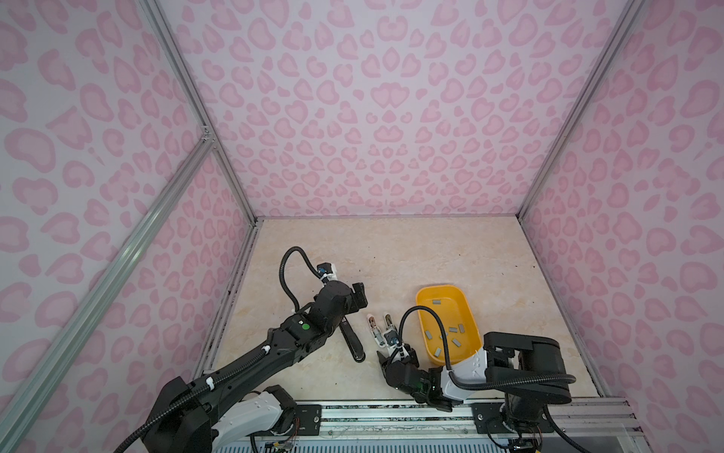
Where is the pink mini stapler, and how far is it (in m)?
(370, 318), 0.869 m
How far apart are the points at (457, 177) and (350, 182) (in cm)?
42.9
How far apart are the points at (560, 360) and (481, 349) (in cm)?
12.4
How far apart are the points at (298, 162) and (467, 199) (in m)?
0.711
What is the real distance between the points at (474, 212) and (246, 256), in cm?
99.2
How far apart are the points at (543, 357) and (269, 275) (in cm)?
88.7
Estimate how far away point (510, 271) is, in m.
1.057
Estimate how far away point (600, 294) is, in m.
0.866
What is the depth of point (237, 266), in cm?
113.2
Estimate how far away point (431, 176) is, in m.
1.116
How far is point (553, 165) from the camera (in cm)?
104.4
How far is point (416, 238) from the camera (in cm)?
116.7
